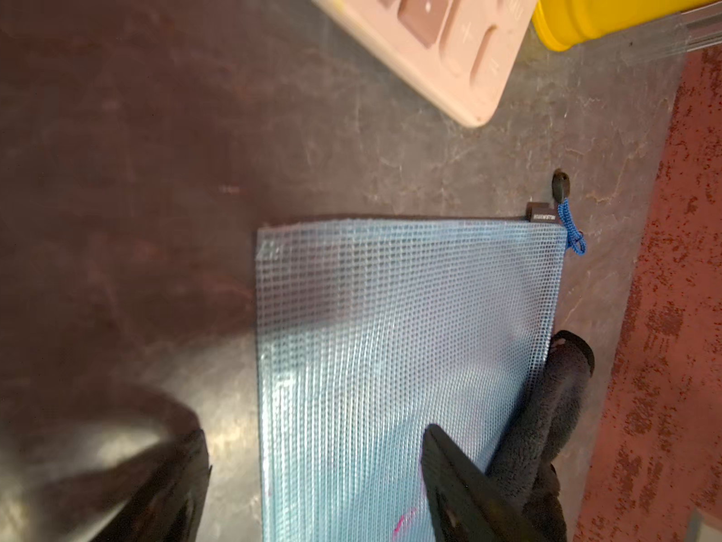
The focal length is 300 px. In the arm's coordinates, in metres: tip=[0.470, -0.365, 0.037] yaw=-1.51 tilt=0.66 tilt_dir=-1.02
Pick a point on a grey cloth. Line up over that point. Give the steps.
Grey cloth: at (521, 473)
Spot straight below the gripper: (282, 403)
Offset right in the image ≈ 0.188 m
Offset up in the image ≈ -0.114 m
Image right, in the arm's axes = (cos(yaw), sin(yaw)) = (cos(-1.51), sin(-1.51)) = (0.061, -0.998)
Image up, in the arm's axes = (-sin(yaw), cos(yaw)) = (0.998, 0.061)
Move = offset right * image right + offset up * image up = 0.188 * (0.061, -0.998) + (-0.114) * (0.998, 0.061) = (-0.102, -0.195) m
New position = tip + move = (0.470, -0.365) + (-0.102, -0.195) = (0.368, -0.560) m
Distance to move = sqrt((-0.102)^2 + (-0.195)^2) = 0.220 m
Lined up before the move (within 0.02 m)? 0.220 >= 0.02, so no
